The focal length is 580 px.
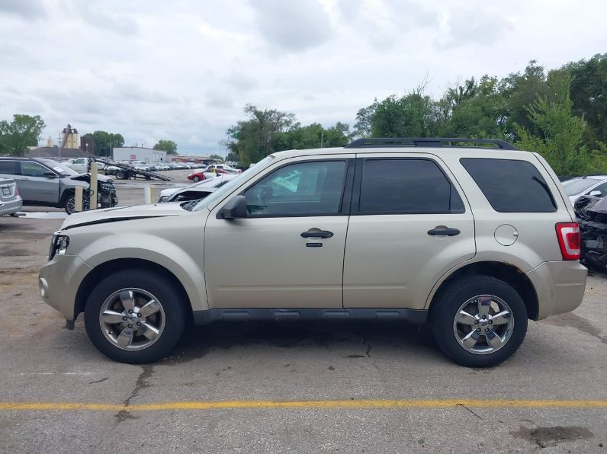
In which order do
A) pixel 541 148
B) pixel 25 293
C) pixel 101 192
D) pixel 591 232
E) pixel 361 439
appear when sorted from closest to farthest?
pixel 361 439 → pixel 25 293 → pixel 591 232 → pixel 101 192 → pixel 541 148

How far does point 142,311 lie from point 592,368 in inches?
155

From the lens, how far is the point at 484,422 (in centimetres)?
395

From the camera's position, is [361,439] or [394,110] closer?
[361,439]

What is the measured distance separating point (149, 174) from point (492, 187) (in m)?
33.0

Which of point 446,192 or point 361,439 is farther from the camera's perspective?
point 446,192

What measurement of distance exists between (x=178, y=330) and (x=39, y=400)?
1164 millimetres

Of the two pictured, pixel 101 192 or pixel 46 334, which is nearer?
pixel 46 334

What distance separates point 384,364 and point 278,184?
1.83 meters

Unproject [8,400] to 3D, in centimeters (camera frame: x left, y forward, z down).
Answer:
(214, 418, 126)

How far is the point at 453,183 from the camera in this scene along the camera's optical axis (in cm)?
503

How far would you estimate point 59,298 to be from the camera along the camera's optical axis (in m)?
4.93

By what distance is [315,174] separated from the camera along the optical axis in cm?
508

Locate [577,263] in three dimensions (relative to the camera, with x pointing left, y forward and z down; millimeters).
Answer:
(-2356, 4940, 311)

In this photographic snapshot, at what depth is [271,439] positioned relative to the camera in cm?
367

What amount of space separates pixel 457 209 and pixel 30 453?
365 centimetres

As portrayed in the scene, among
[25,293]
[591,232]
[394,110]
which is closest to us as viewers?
[25,293]

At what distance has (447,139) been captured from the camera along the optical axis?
5371 mm

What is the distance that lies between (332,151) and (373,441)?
8.28 ft

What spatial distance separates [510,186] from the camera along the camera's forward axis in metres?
5.07

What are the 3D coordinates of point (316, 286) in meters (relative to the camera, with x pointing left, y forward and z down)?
(-0.11, 4.89, 0.50)

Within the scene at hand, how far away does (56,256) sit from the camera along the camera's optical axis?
195 inches

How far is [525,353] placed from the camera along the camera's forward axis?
5441 mm
